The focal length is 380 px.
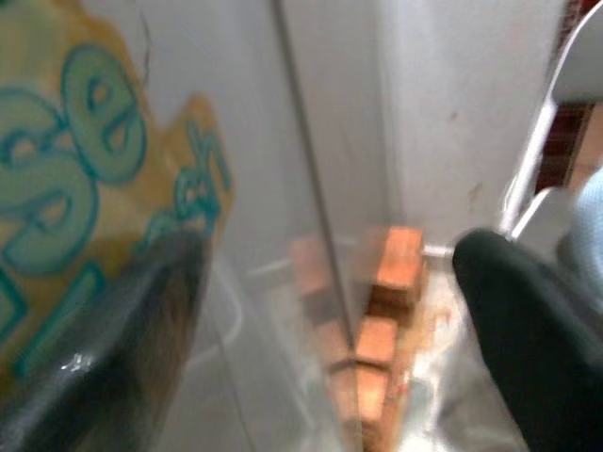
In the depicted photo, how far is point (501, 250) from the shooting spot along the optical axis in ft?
0.276

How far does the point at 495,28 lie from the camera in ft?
2.154

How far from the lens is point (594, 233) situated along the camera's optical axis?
0.457m

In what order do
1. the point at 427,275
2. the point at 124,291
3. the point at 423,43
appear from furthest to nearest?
the point at 427,275, the point at 423,43, the point at 124,291

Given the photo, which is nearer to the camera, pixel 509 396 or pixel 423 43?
pixel 509 396

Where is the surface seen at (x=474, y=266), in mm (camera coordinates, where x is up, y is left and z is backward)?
(-10, -42, -91)

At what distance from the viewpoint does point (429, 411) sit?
830 millimetres

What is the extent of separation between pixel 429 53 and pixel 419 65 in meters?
0.029

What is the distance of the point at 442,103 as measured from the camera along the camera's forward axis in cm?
78.3

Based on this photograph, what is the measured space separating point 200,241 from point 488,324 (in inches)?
2.73

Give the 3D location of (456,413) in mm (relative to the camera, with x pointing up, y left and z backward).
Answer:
(-413, -339, -819)

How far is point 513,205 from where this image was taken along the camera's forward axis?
617 mm

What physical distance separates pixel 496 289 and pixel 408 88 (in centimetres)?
78.8

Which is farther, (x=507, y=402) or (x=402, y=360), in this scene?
(x=402, y=360)

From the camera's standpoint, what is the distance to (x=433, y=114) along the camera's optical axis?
805 mm

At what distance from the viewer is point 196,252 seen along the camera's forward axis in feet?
0.291

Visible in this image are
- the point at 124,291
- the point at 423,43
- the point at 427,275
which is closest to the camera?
the point at 124,291

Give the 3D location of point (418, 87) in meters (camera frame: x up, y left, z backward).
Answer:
(0.283, -0.245, -0.781)

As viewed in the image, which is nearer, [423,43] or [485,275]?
[485,275]

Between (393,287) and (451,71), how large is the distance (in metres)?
0.467

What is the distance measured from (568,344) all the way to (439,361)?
93.5cm

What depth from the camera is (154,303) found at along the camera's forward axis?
0.067m

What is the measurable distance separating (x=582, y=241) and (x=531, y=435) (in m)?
0.510
